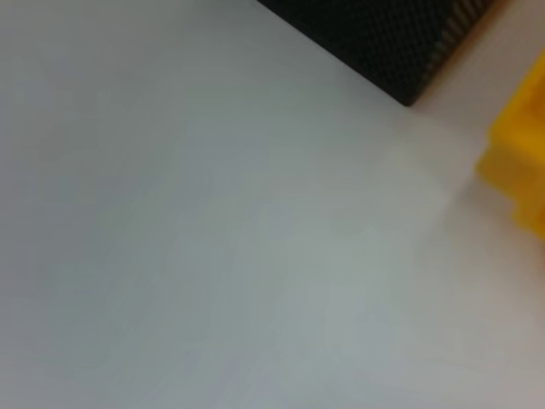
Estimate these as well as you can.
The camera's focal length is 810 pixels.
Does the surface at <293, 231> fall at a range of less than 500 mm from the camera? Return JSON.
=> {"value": true}
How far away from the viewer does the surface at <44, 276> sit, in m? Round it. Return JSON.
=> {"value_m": 0.22}
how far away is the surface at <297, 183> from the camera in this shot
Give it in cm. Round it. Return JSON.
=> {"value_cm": 23}
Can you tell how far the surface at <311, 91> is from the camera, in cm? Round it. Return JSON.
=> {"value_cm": 23}
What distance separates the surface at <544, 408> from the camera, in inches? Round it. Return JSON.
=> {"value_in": 8}
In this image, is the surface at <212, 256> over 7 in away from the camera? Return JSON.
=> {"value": true}
